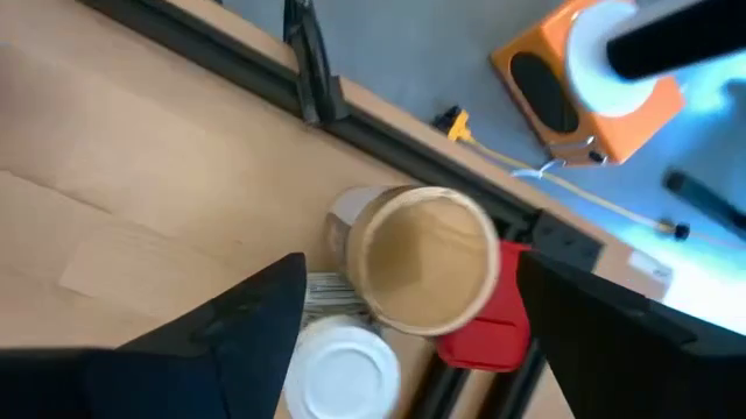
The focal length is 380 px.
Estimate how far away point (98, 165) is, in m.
0.211
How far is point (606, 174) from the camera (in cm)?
133.2
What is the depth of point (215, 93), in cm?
22.4
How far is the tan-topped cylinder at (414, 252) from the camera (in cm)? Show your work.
Real span ≈ 5.6 cm
Endpoints: (414, 186), (414, 333)
Apparent span = 333 − 186 = 147 px
Depth = focal length × real span / apparent span = 380 × 5.6 / 147 = 14.5 cm
